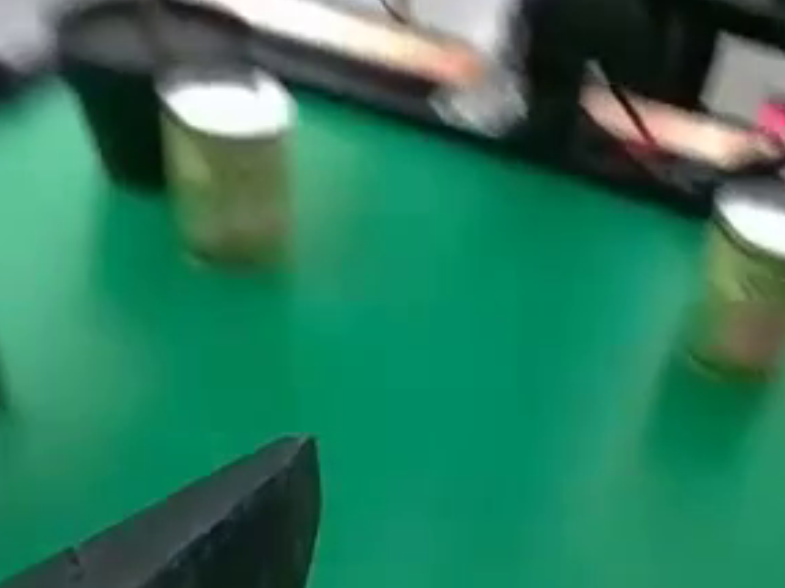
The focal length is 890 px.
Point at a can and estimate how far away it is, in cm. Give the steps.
Location: (228, 108)
Endpoints: (225, 73), (236, 258)
Size in pixels = √((236 − 225)² + (258 − 73)²) = 185 px
Actual size ≈ 11.0 cm
Depth = focal length × actual size / size in pixels = 890 × 11.0 / 185 = 52.9 cm
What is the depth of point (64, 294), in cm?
49.8
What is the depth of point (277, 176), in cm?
51.8
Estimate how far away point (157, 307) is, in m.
0.505
